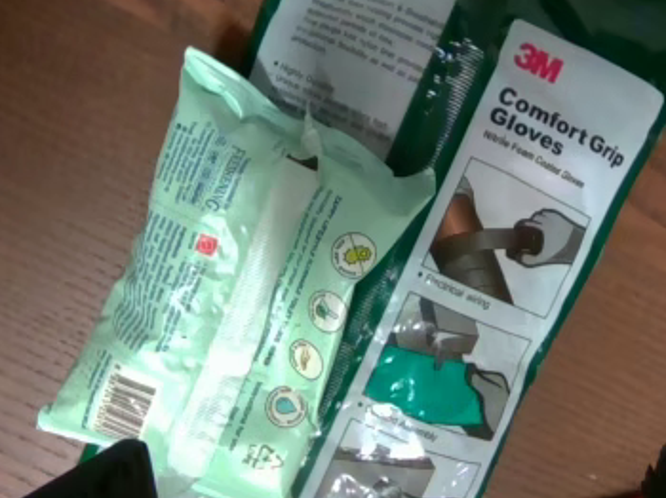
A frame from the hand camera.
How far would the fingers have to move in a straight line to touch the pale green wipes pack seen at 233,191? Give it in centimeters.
About 10.2 cm.
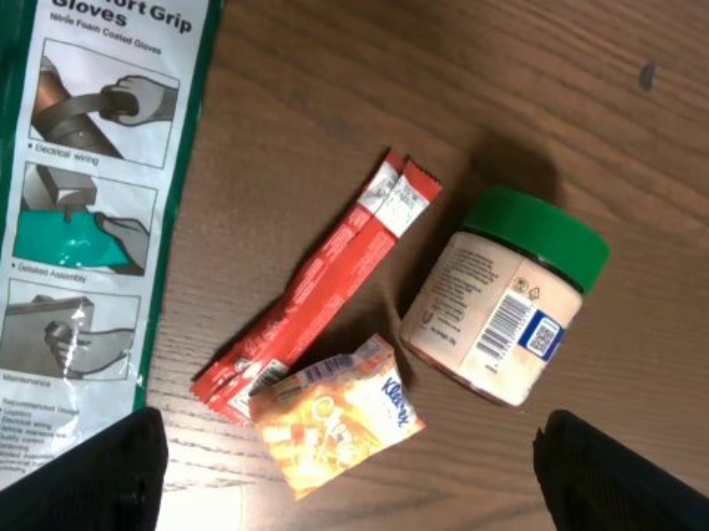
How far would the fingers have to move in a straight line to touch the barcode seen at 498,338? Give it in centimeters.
About 12.2 cm.
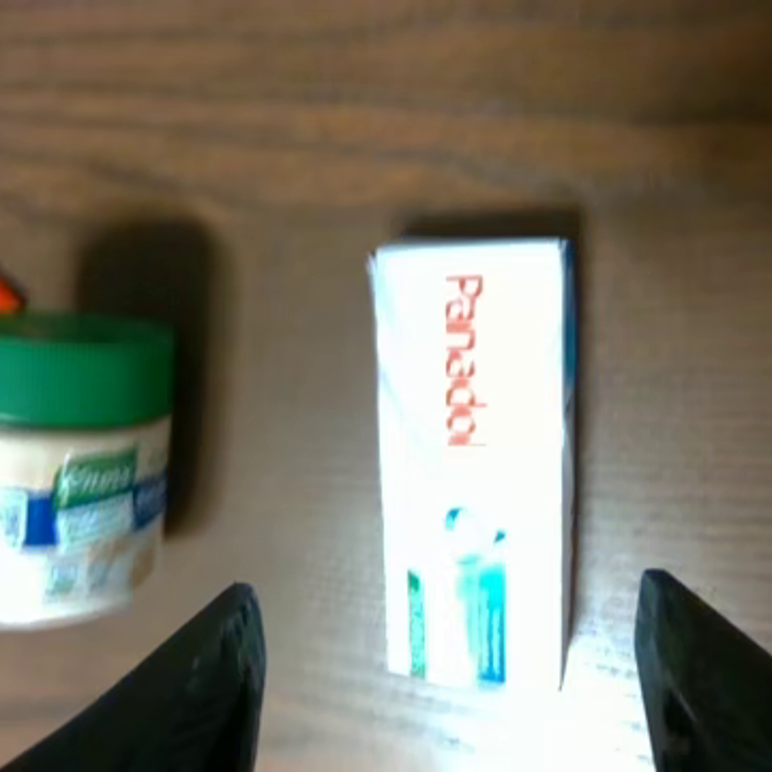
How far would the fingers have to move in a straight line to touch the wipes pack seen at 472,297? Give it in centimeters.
About 10.4 cm.
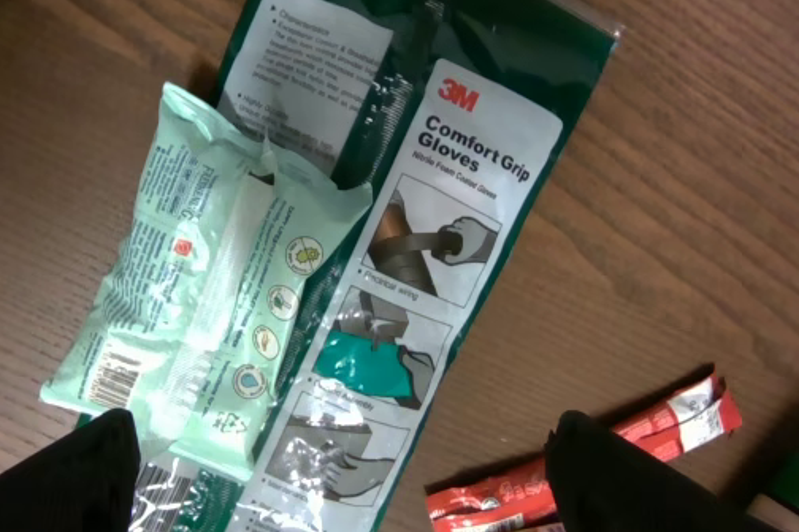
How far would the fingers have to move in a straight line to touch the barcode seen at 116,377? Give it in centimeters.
About 11.8 cm.
